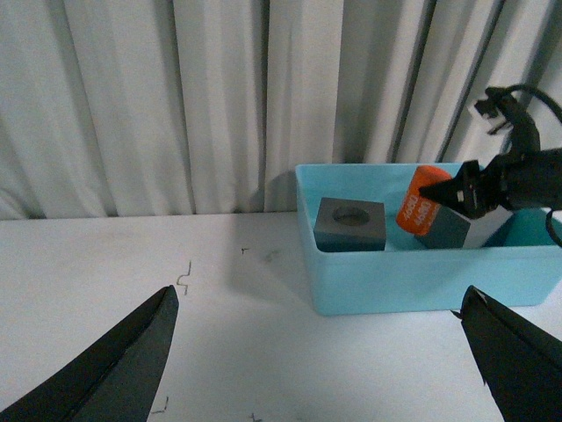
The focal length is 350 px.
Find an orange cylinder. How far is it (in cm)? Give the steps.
Pixel: (418, 211)
Opposite edges: (407, 193), (439, 206)
Apparent span = sqrt((439 - 407)^2 + (206 - 193)^2) = 35 px
Real span: about 4.5 cm
Depth = focal length * real span / apparent span = 350 * 4.5 / 35 = 45.0 cm
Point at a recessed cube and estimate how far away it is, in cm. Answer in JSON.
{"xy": [349, 226], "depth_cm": 45.5}
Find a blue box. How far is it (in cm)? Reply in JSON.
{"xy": [405, 287], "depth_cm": 41.0}
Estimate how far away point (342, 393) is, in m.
0.351
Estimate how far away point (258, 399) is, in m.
0.345
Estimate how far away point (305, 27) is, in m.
0.464
